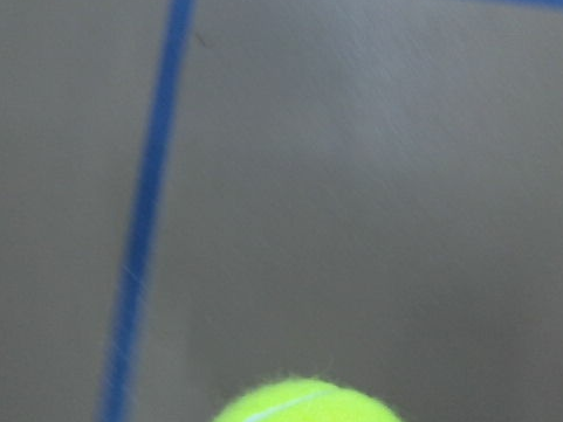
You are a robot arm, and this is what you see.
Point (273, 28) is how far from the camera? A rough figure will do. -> Its depth is about 0.24 meters.
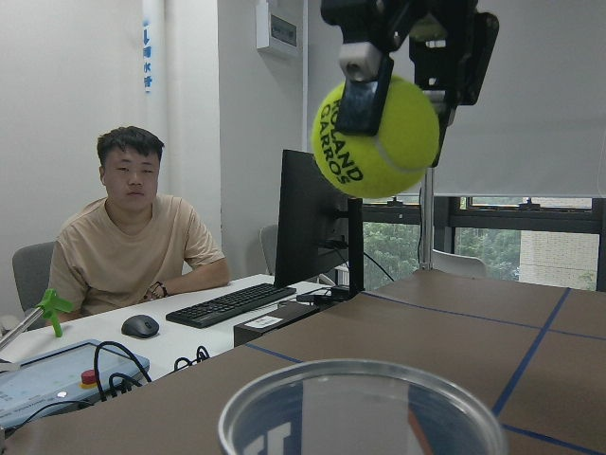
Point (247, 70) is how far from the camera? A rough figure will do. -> Its depth is about 2.50 meters.
